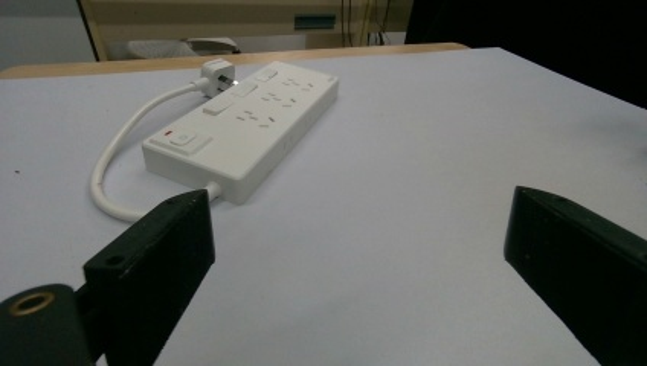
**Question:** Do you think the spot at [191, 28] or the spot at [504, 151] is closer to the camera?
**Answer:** The spot at [504, 151].

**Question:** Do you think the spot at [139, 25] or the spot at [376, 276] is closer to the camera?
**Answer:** The spot at [376, 276].

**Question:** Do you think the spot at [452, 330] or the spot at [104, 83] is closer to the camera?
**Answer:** The spot at [452, 330].

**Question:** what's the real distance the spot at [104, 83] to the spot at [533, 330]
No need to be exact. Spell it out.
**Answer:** Forty-four centimetres.

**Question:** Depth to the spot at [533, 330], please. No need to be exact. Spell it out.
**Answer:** Nineteen centimetres.

